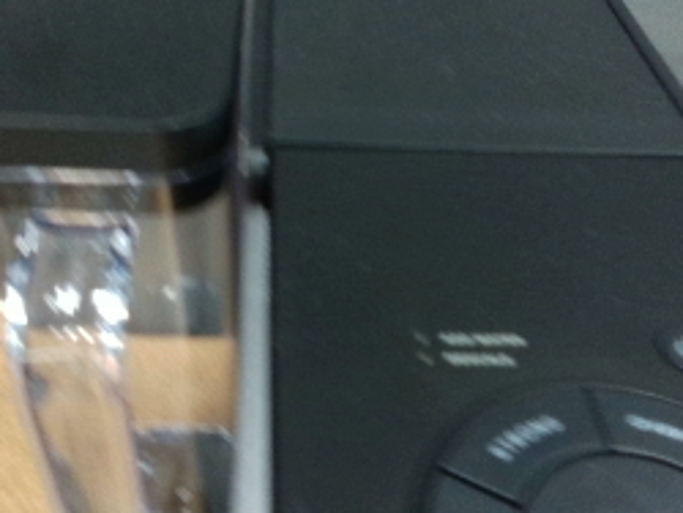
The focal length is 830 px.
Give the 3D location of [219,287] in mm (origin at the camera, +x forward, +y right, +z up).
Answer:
(249, -36, -9)

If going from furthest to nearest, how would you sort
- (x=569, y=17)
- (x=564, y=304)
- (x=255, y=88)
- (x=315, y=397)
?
1. (x=569, y=17)
2. (x=255, y=88)
3. (x=564, y=304)
4. (x=315, y=397)

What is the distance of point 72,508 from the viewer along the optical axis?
0.232 metres

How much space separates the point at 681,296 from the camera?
16.9cm

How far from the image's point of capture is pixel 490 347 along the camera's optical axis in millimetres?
154

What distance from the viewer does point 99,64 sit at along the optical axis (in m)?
0.221

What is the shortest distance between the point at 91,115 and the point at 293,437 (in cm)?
10.8

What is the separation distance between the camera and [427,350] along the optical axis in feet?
0.501

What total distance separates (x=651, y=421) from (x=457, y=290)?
0.042 m

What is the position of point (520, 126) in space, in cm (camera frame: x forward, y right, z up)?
(21.3, 4.5, 3.3)

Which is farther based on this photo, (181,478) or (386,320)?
(181,478)

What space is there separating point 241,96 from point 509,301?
10.1 centimetres

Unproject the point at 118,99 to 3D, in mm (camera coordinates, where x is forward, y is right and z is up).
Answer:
(210, -56, 40)

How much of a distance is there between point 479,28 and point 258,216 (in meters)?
0.111

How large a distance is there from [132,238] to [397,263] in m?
0.082

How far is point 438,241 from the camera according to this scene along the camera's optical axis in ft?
0.579

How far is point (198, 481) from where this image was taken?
0.931ft

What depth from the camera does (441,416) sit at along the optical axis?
0.465 ft

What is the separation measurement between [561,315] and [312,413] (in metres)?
0.054

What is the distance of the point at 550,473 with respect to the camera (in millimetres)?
134

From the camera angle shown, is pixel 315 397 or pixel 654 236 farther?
pixel 654 236

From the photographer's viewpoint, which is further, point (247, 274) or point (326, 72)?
point (326, 72)

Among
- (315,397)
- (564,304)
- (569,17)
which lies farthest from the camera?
(569,17)
